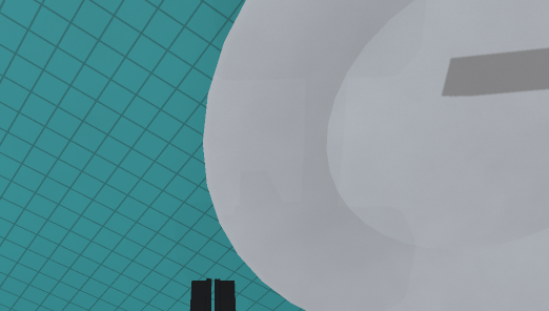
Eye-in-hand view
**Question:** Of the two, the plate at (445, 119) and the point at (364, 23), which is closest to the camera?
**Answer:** The point at (364, 23).

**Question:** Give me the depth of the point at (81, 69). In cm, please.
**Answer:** 20.7 centimeters.

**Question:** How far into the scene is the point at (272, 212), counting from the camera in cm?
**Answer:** 24.1 centimeters.

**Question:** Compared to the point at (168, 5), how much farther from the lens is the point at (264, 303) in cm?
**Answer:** 9.8 centimeters.

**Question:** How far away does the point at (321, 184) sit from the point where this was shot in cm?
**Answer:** 24.4 centimeters.

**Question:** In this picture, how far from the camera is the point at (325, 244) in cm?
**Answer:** 25.9 centimeters.

